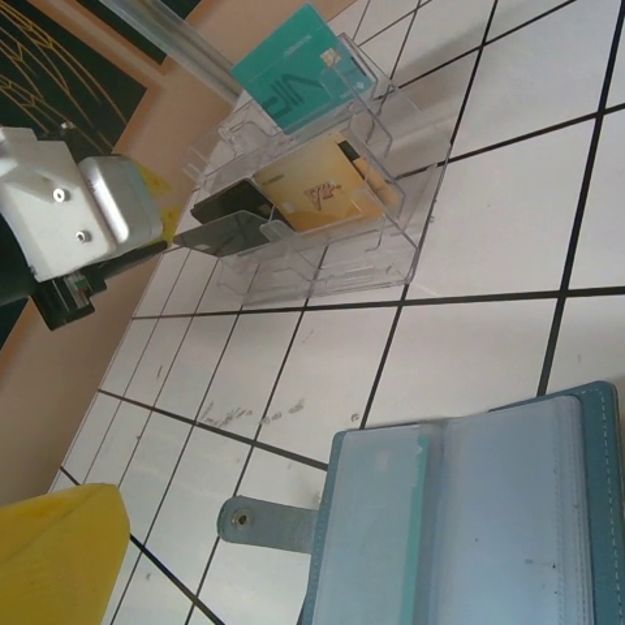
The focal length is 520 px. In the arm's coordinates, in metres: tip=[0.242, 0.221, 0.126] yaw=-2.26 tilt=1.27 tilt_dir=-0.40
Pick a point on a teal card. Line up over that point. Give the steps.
Teal card: at (289, 77)
Going straight down, the gripper lands at: (609, 589)
Offset right in the picture ≈ -0.068 m
Offset up in the picture ≈ 0.274 m
Picture right, in the arm's axes = (cos(yaw), sin(yaw)) = (cos(-2.26), sin(-2.26)) = (-0.636, -0.772)
Picture up, in the arm's axes = (-sin(yaw), cos(yaw)) = (0.772, -0.636)
Move = offset right × picture right + offset up × picture up = -0.068 × (-0.636, -0.772) + 0.274 × (0.772, -0.636) = (0.255, -0.122) m
Goal = tip + move = (0.242, 0.221) + (0.255, -0.122) = (0.497, 0.099) m
Distance to move = √(0.255² + (-0.122)²) = 0.283 m
Lined up to begin with (within 0.02 m)? 0.283 ≥ 0.02, so no
